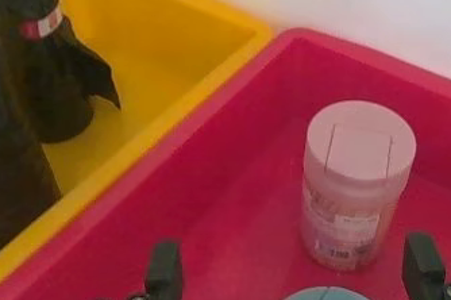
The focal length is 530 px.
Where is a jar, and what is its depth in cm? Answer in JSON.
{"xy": [359, 149], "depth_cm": 23.7}
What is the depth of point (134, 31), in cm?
38.5
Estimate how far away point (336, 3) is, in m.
0.311
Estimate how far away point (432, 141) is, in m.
0.302
